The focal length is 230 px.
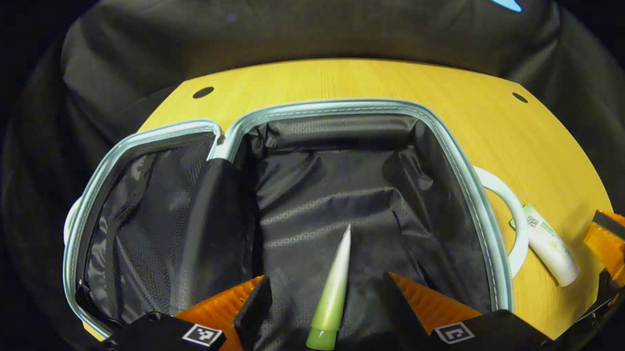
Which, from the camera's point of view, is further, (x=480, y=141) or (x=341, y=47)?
(x=341, y=47)

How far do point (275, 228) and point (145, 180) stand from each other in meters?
0.20

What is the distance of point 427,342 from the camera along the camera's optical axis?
0.05 metres

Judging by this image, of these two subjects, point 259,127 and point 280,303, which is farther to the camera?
point 259,127

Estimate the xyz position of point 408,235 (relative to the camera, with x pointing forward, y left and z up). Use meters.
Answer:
(0.191, -0.092, -0.065)

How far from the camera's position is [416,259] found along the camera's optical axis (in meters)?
0.18

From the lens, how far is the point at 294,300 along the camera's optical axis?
163 mm

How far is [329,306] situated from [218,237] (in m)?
0.11

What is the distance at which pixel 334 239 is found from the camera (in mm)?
200

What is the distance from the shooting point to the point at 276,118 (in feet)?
0.79

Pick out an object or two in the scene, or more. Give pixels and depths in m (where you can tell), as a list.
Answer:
- white tube (549,245)
- green-and-white tube (330,293): 0.149 m
- pale blue suitcase (471,178): 0.156 m

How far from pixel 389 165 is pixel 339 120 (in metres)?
0.08

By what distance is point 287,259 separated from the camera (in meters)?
0.19

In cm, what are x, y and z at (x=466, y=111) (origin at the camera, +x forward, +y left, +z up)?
(35.0, -30.5, 15.4)

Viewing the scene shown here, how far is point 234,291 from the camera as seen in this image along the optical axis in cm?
11.0

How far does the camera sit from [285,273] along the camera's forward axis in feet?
0.59

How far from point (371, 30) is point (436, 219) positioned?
52.0 cm

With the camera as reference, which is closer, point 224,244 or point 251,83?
point 224,244
